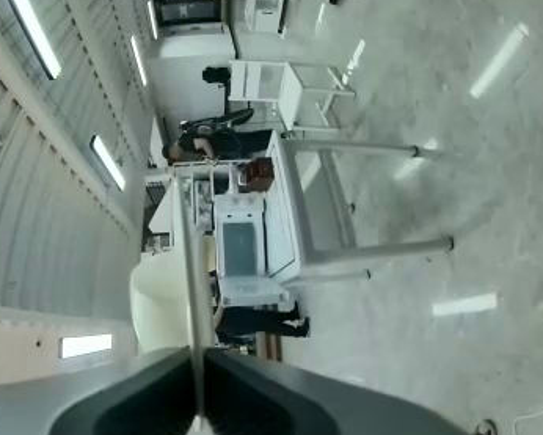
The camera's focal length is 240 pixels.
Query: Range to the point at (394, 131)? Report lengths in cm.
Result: It's roughly 135.8 centimetres from the lens.
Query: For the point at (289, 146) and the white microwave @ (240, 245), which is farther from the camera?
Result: The more distant is the white microwave @ (240, 245).
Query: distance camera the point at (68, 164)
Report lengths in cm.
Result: It's about 216.9 centimetres away.
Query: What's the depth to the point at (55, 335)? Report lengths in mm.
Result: I'd say 1650 millimetres.
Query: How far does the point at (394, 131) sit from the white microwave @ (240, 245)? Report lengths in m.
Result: About 1.105 metres, straight-line.
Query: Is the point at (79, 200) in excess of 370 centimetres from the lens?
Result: no
